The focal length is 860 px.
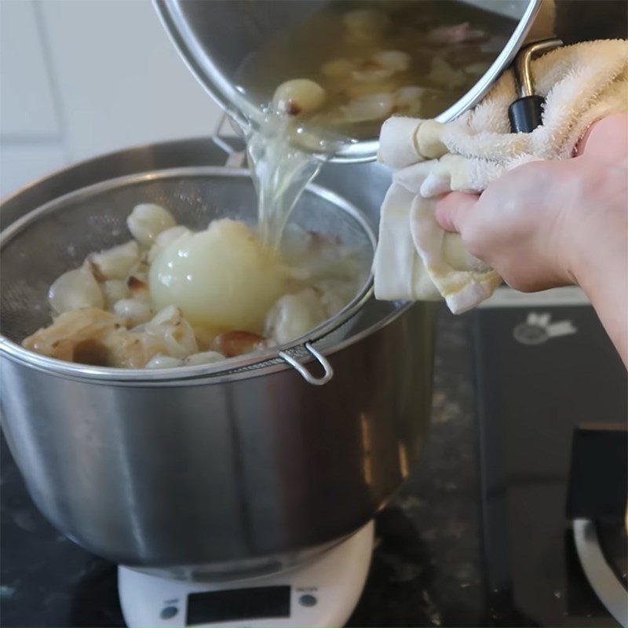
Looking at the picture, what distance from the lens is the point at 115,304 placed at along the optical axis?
69 centimetres

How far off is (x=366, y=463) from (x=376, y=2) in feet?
1.25

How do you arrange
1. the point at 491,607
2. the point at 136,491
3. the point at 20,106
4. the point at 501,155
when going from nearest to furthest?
the point at 501,155 < the point at 136,491 < the point at 491,607 < the point at 20,106

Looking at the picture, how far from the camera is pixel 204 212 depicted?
0.81 meters

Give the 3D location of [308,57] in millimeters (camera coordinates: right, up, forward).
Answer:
(-5, 212, 714)

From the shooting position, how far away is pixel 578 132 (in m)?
0.44

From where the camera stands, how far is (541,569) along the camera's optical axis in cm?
67

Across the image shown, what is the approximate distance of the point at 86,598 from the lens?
2.17ft

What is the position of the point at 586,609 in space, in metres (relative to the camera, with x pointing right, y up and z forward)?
(0.20, -0.22, 0.64)

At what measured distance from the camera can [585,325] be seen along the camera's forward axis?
896 millimetres

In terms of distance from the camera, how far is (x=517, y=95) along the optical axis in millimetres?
494

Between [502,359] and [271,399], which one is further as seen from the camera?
[502,359]

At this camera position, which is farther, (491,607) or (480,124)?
(491,607)

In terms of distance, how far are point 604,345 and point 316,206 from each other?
33 centimetres

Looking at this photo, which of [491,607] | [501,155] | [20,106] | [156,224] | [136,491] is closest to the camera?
[501,155]

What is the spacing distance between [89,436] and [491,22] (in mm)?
417

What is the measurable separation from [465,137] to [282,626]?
0.36 metres

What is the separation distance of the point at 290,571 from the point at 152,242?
1.01 ft

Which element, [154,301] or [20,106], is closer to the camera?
[154,301]

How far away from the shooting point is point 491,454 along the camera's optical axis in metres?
0.76

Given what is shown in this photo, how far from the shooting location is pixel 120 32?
0.90 meters

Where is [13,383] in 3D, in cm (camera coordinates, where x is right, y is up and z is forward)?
(-18, -4, 52)

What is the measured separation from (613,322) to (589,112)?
0.14m
